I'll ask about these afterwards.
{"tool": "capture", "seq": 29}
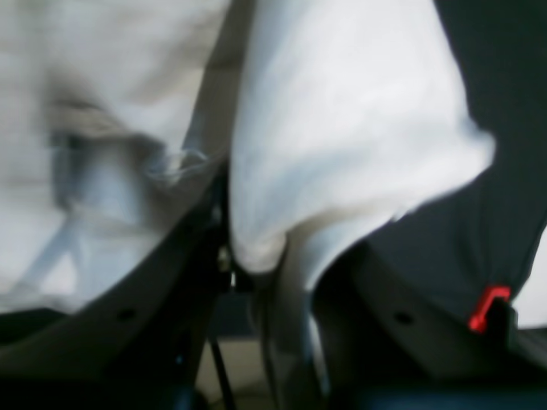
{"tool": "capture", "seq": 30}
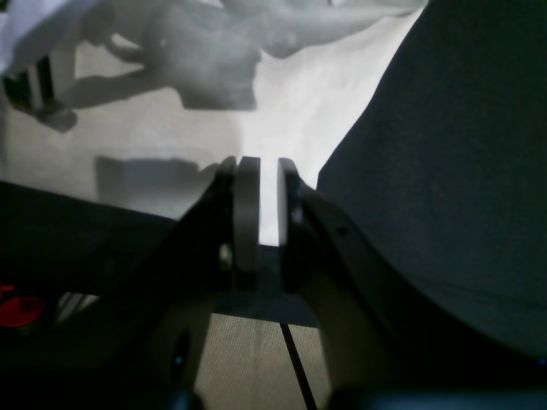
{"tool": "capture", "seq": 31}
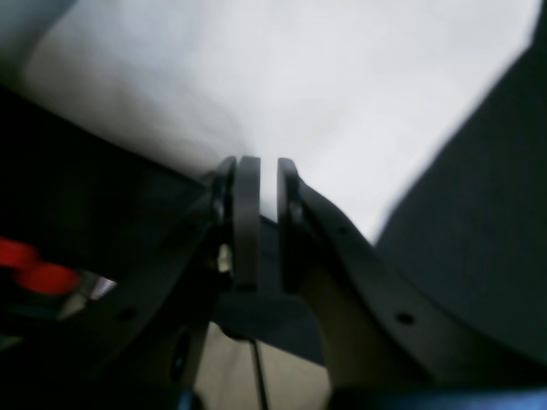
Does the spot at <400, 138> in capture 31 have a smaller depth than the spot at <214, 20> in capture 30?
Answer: no
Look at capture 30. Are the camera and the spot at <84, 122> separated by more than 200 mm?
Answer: no
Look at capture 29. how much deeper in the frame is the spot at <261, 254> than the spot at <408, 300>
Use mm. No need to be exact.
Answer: 29 mm
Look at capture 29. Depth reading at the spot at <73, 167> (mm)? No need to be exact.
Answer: 140 mm
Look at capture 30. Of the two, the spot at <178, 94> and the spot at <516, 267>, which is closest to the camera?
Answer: the spot at <178, 94>
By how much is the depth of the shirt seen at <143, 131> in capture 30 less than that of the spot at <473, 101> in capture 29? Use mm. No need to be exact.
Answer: 67 mm
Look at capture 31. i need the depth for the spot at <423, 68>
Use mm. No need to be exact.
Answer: 185 mm
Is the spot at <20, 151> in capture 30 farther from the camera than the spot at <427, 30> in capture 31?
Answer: no
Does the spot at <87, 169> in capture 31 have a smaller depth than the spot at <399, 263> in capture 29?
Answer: yes
